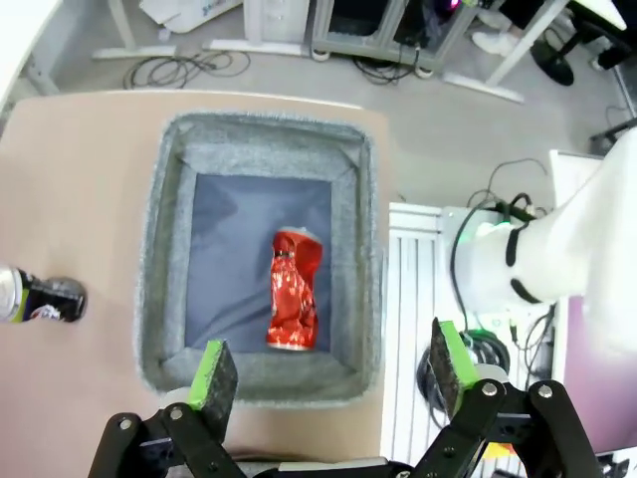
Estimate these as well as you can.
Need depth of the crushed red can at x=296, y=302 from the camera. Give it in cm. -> 35.5 cm
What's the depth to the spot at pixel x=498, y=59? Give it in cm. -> 165.9 cm
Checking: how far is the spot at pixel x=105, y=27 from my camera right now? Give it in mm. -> 1438 mm
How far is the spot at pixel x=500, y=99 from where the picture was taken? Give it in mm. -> 1592 mm
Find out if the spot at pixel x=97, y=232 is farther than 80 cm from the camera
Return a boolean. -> false
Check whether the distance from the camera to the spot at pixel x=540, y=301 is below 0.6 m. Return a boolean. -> true
